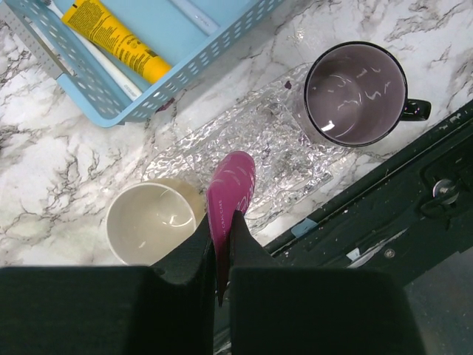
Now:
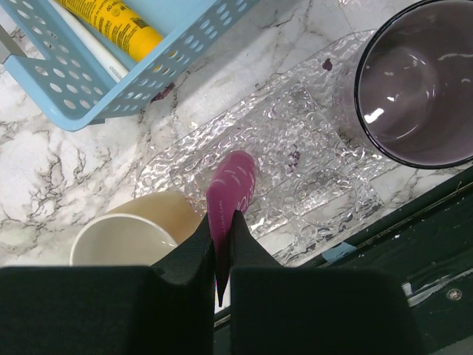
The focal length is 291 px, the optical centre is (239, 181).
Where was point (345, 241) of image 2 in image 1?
[308, 217]
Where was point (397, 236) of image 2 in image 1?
[345, 211]
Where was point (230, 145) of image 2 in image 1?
[218, 144]
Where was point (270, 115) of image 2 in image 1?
[248, 121]
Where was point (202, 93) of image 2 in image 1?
[196, 105]
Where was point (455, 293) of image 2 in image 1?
[390, 252]
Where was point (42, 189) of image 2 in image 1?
[59, 185]
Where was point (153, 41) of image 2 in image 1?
[162, 66]
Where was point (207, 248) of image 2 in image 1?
on the gripper
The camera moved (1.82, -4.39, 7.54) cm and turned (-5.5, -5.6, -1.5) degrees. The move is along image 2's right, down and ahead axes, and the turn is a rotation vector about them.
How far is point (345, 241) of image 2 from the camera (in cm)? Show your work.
In image 1: (308, 217)
Lens distortion: small
Without the rotation = (308, 217) rotated by (5.5, 5.6, 1.5) degrees = (338, 192)
Disparity in y = 192 - 241 = -49 px
Pixels from centre = 192 - 181 = 11 px
Depth = (focal length · move down - pixels from centre · move ahead) / disparity = (291 · (-4.39) - 11 · 7.54) / (-49) = (-1277.49 - 82.94) / (-49) = -1360.43 / (-49) = 27.8 cm
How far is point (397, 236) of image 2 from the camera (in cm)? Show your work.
In image 1: (345, 211)
Lens distortion: small
Without the rotation = (345, 211) rotated by (5.5, 5.6, 1.5) degrees = (377, 187)
Disparity in y = 187 - 236 = -49 px
Pixels from centre = 187 - 181 = 6 px
Depth = (focal length · move down - pixels from centre · move ahead) / disparity = (291 · (-4.39) - 6 · 7.54) / (-49) = (-1277.49 - 45.24) / (-49) = -1322.73 / (-49) = 27.0 cm
